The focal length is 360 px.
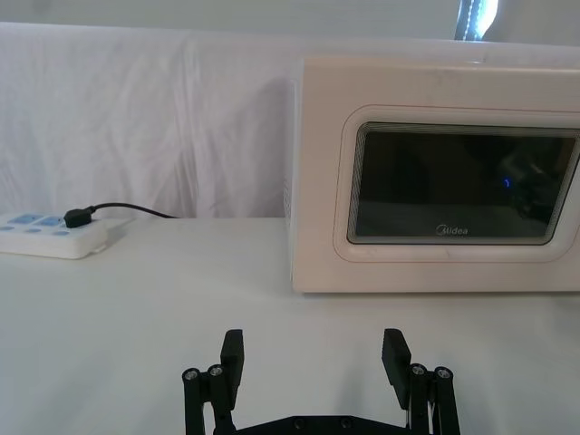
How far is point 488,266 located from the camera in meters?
0.395

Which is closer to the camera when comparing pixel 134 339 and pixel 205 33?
pixel 134 339

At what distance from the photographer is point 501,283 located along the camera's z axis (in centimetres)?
40.5

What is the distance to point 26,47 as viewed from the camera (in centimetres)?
56.6

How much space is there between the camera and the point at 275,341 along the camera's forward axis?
33.9 cm

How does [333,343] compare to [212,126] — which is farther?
[212,126]

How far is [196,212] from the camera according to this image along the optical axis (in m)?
0.692

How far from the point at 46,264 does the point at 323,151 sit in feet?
1.280

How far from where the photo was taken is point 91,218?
1.692ft

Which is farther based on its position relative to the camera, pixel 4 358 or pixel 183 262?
pixel 183 262

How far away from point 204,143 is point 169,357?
0.421 m

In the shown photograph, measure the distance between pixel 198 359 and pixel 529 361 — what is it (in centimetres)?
29.8

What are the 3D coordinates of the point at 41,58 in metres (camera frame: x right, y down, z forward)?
(-0.406, -0.256, 0.573)

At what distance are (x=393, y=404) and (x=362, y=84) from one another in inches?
10.32

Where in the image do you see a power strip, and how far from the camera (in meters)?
(50,236), 0.468 meters

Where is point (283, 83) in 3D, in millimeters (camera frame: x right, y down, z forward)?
(-17, -231, 622)

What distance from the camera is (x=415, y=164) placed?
0.348 metres

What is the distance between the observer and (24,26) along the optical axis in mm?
562
